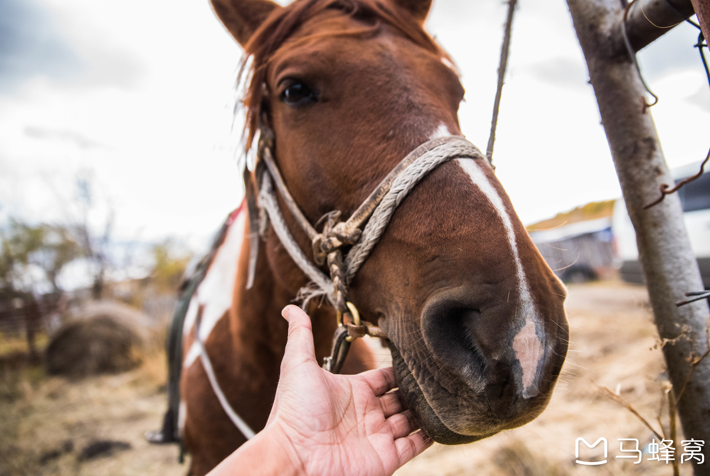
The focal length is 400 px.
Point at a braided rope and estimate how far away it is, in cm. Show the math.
Position in the image: (400, 194)
Edges: (345, 265), (461, 139)
Span in pixels = √((461 − 345)² + (265 − 139)²) = 171 px
Physical span ≈ 18.0 cm
Depth = focal length × physical span ÷ span in pixels = 400 × 18.0 ÷ 171 = 42.1 cm
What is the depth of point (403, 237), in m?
0.41
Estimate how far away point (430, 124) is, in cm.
44.1
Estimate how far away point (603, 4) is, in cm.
48.6
